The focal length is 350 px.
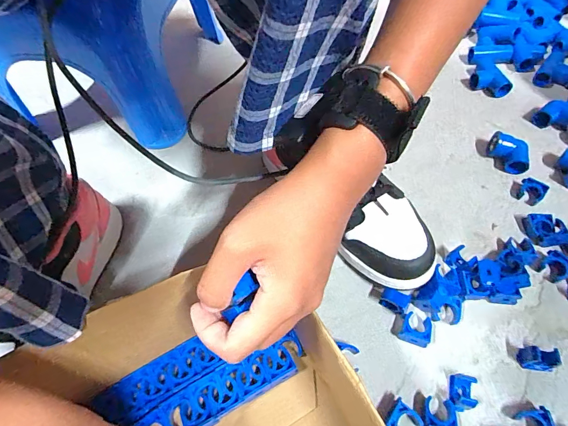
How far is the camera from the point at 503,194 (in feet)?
1.378

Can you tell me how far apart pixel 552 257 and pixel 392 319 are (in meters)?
0.188

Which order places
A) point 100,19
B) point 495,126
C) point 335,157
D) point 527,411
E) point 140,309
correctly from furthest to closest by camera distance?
point 495,126
point 100,19
point 527,411
point 140,309
point 335,157

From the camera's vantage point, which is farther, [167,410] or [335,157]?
[167,410]

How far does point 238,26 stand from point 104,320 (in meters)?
0.224

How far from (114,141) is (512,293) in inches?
20.26

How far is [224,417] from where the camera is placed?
294mm

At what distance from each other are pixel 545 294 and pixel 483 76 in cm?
33.4

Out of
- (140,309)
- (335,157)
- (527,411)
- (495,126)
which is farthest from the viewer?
(495,126)

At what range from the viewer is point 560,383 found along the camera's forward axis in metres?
0.307

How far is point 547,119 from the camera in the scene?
0.464 m

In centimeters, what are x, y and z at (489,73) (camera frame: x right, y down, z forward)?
(31.1, -21.0, 51.2)

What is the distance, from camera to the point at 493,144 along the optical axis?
1.471 feet

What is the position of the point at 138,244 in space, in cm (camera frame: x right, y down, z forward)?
(-16.8, 3.7, 40.8)

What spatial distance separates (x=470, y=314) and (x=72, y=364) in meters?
0.354

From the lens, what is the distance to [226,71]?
2.121 ft

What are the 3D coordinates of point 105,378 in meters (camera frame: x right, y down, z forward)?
(-0.151, 0.141, 0.300)

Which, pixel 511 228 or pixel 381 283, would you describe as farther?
pixel 511 228

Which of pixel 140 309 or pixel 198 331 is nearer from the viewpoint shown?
pixel 198 331

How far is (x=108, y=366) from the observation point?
11.34 inches

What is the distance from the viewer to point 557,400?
0.978 ft

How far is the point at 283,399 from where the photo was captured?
1.007ft

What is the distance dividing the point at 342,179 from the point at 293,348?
0.202 metres
